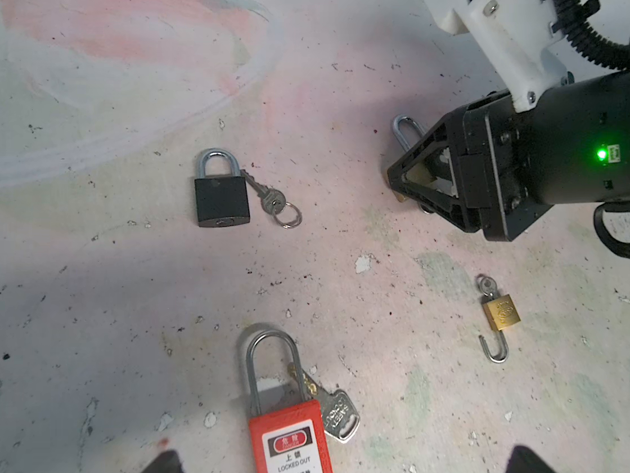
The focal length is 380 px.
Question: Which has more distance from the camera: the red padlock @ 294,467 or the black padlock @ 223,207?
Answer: black padlock

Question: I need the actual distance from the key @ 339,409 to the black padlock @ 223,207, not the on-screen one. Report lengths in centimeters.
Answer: 13.6

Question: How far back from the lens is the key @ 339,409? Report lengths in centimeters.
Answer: 22.8

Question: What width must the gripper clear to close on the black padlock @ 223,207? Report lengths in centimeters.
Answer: 3.1

